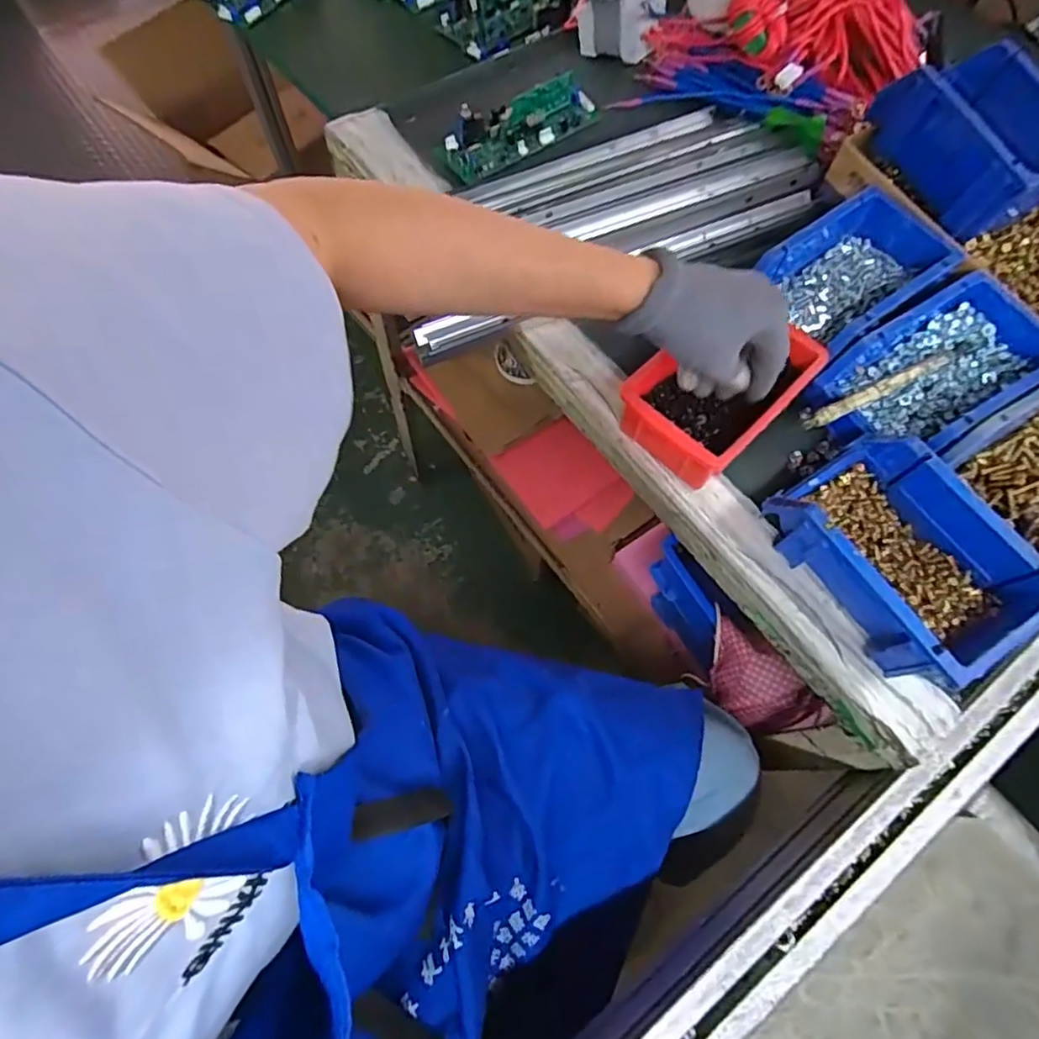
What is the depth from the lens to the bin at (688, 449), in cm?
47.3
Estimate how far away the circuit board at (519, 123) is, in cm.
61.3
